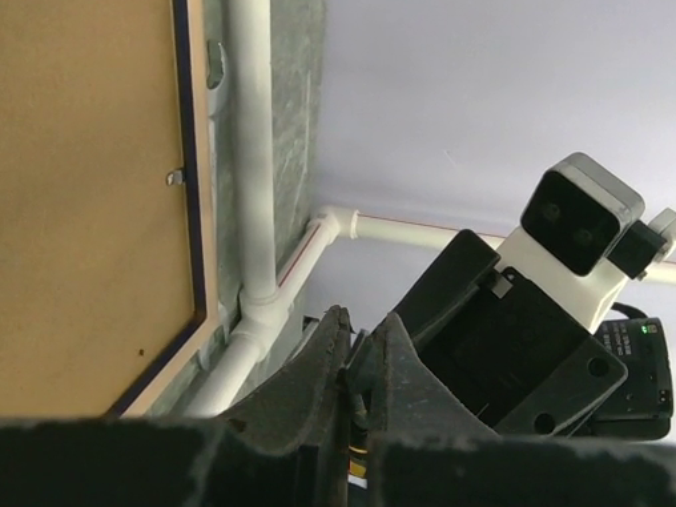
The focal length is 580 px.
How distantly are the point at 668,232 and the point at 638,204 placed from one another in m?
0.021

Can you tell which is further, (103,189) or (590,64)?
(590,64)

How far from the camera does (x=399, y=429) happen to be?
75 millimetres

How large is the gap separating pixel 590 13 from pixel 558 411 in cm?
46.6

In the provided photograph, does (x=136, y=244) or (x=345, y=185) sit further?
(x=345, y=185)

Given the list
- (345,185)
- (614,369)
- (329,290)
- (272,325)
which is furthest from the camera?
(329,290)

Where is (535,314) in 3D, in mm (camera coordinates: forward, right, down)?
(234, 83, 26)

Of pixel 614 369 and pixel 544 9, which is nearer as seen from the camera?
pixel 614 369

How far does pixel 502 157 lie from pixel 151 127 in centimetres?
41.4

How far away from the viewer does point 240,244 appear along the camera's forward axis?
45.6 cm

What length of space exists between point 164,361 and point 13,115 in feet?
0.569

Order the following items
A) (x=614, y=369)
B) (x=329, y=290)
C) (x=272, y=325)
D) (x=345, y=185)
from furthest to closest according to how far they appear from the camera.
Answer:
(x=329, y=290) → (x=345, y=185) → (x=272, y=325) → (x=614, y=369)

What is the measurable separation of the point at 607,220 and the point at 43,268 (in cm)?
23.2

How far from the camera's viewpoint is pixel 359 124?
63.9 cm

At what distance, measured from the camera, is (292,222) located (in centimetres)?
58.0

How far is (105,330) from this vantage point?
295 mm

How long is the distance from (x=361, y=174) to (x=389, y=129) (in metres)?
0.061

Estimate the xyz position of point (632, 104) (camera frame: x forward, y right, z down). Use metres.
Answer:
(0.554, 0.299, -0.151)

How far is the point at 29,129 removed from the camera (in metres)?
0.226

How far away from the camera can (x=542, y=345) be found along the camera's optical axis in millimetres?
229

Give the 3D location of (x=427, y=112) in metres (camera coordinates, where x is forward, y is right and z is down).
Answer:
(0.615, 0.098, -0.152)

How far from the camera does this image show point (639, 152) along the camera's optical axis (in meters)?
0.568

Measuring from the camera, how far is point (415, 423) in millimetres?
77
